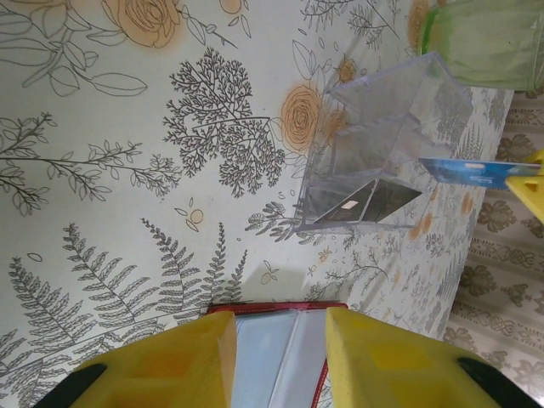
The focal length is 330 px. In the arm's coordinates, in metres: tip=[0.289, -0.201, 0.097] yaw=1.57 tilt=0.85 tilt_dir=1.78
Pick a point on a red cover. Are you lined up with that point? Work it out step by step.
Red cover: at (240, 308)
Going straight down, the gripper lands at: (142, 247)
Gap right in the picture ≈ 0.052 m
Gap up in the picture ≈ -0.057 m
Picture right, in the arm's axes = (cos(yaw), sin(yaw)) = (cos(1.57), sin(1.57)) = (0.001, 1.000)
Picture up, in the arm's axes = (-sin(yaw), cos(yaw)) = (-1.000, 0.001)
Move = gap right × picture right + gap up × picture up = 0.052 × (0.001, 1.000) + (-0.057) × (-1.000, 0.001) = (0.057, 0.052) m
Goal = tip + move = (0.289, -0.201) + (0.057, 0.052) = (0.346, -0.149) m
Distance to move = √(0.057² + 0.052²) = 0.077 m
Lined up (within 0.02 m)? 0.077 ≥ 0.02, so no
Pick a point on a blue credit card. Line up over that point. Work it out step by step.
Blue credit card: at (490, 174)
Going straight down, the gripper lands at: (142, 247)
Gap right in the picture ≈ 0.164 m
Gap up in the picture ≈ 0.019 m
Picture right, in the arm's axes = (cos(yaw), sin(yaw)) = (cos(1.57), sin(1.57)) = (0.001, 1.000)
Picture up, in the arm's axes = (-sin(yaw), cos(yaw)) = (-1.000, 0.001)
Move = gap right × picture right + gap up × picture up = 0.164 × (0.001, 1.000) + 0.019 × (-1.000, 0.001) = (-0.019, 0.164) m
Goal = tip + move = (0.289, -0.201) + (-0.019, 0.164) = (0.270, -0.037) m
Distance to move = √((-0.019)² + 0.164²) = 0.165 m
Lined up before moving (within 0.02 m)? 0.165 ≥ 0.02, so no
